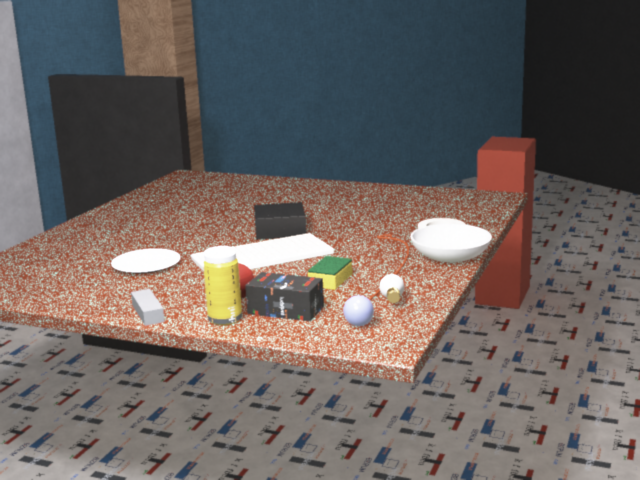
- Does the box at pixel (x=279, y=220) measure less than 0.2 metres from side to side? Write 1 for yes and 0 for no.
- 1
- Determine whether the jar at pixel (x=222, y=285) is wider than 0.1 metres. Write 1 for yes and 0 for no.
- 0
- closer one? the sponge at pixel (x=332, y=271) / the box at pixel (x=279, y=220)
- the sponge
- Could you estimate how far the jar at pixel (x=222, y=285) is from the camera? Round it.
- 1.7 metres
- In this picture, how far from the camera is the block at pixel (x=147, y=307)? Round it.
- 1.7 metres
